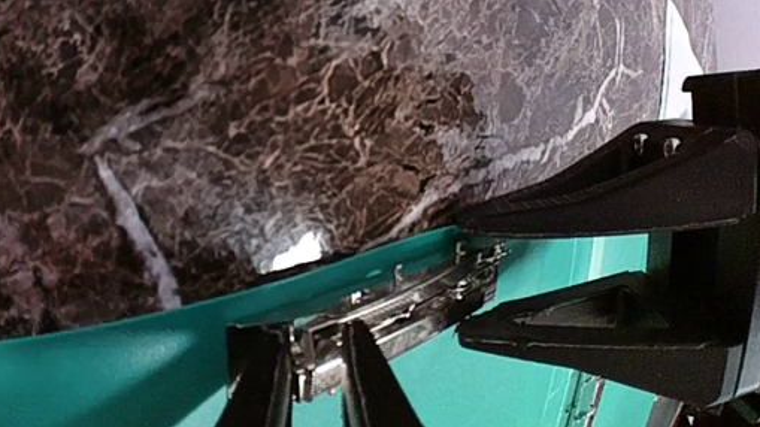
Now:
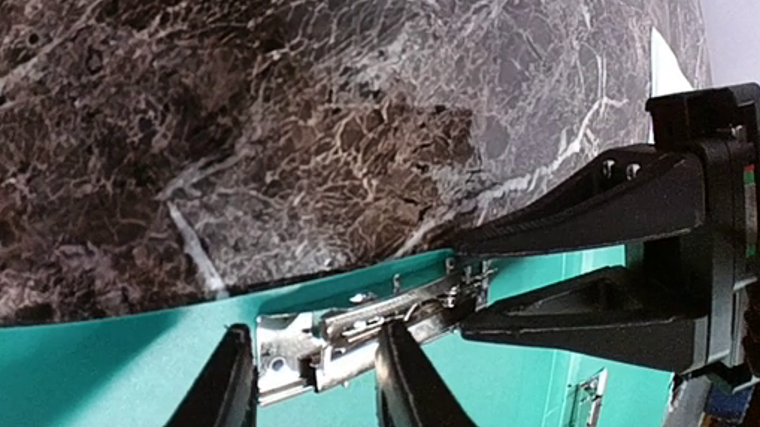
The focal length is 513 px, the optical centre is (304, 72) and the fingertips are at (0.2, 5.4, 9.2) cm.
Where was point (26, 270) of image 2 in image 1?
out of view
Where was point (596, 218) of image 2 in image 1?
[625, 199]
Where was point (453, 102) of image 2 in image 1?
[465, 51]
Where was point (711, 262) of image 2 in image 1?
[755, 277]
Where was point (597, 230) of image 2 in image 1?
[626, 213]
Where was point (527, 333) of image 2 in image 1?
[535, 347]
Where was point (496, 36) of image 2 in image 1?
out of view
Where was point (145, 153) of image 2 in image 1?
[67, 89]
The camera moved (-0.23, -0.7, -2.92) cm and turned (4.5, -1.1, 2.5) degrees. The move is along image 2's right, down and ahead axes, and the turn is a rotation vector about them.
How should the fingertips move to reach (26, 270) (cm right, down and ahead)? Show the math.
Same point in image 1: out of view, so can't triangulate
Depth by eye ~ 8.8 cm
Right of the camera ~ -5.6 cm
Down from the camera ~ 4.0 cm
From the fingertips = (right, down, depth) - fingertips = (-5.6, 4.0, 8.8) - (0.2, 5.4, 9.2) = (-5.8, -1.4, -0.4) cm
Would closing now pinch that exact spot? no
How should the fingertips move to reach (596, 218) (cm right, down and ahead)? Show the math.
Same point in image 1: (625, 199)
Lens distortion: too large to triangulate
Depth by eye ~ 12.4 cm
Right of the camera ~ 8.2 cm
Down from the camera ~ 4.1 cm
From the fingertips = (right, down, depth) - fingertips = (8.2, 4.1, 12.4) - (0.2, 5.4, 9.2) = (8.0, -1.3, 3.2) cm
Would closing now pinch that exact spot? no
